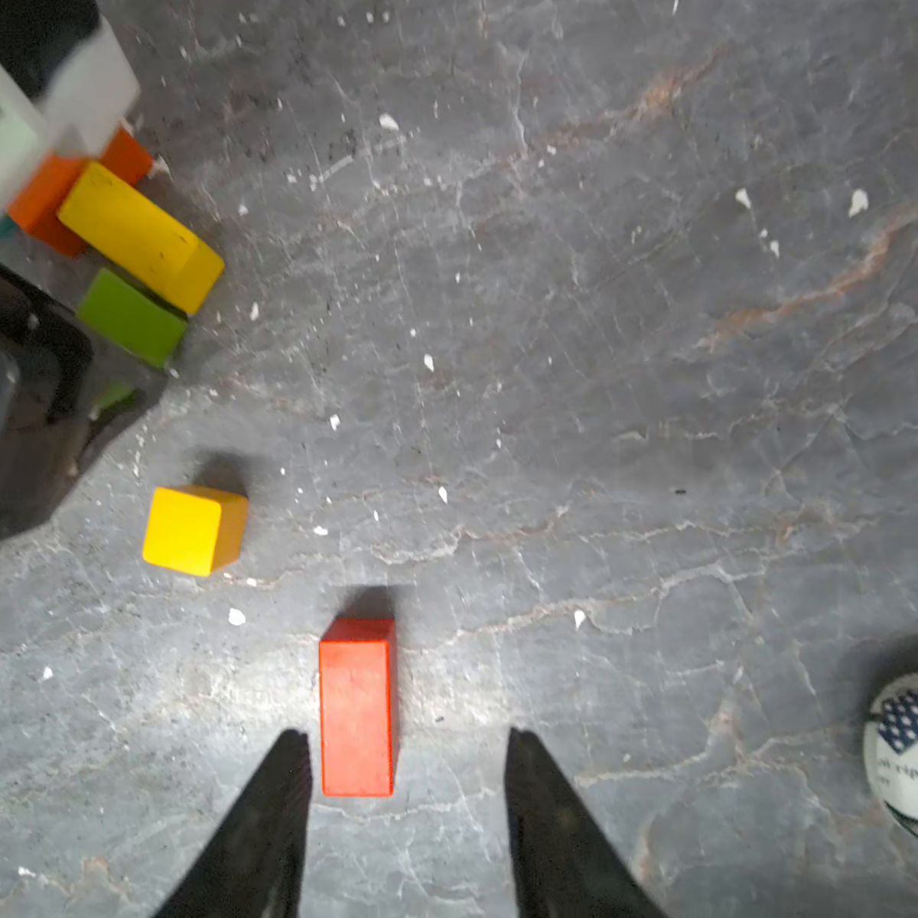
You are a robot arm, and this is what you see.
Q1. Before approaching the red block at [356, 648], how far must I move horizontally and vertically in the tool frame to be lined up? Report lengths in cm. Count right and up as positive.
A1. -3, -7

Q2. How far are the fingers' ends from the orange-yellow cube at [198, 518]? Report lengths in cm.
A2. 15

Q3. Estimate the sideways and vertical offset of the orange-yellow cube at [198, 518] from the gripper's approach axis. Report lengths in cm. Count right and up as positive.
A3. -9, -3

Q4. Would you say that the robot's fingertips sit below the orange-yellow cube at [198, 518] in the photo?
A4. yes

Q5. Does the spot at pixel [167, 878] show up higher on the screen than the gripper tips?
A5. no

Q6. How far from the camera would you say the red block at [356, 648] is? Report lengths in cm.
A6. 21

